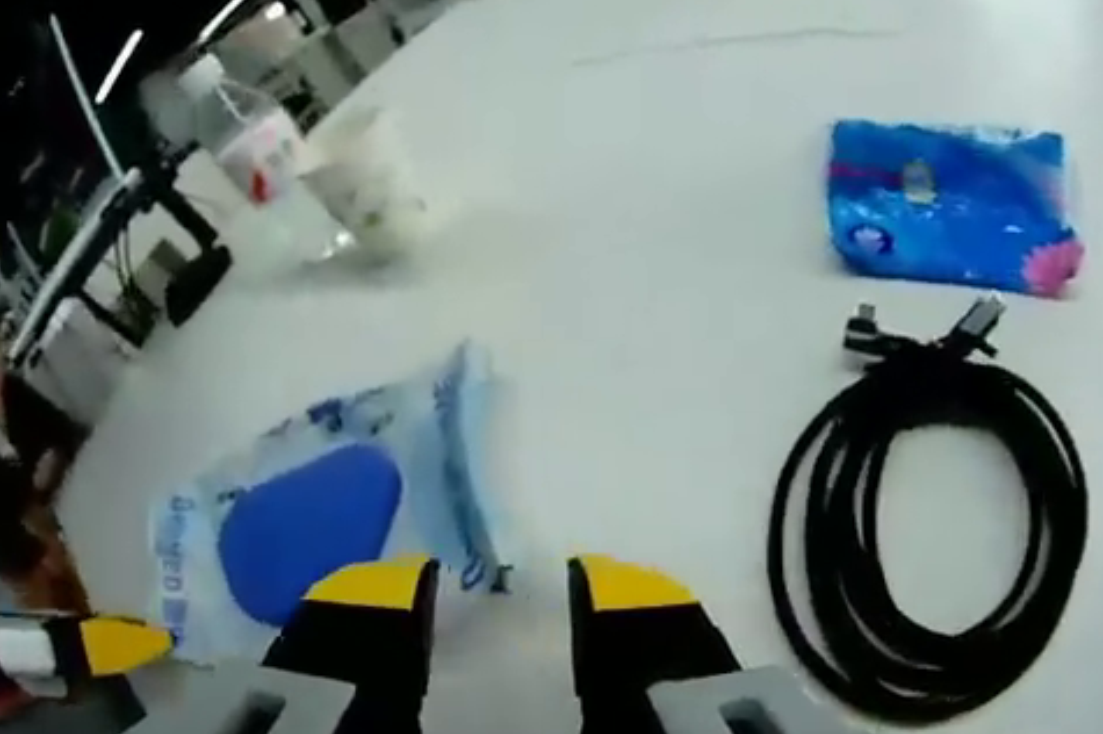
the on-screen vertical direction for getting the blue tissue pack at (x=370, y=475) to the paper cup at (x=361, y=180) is up
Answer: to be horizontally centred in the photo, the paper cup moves right.
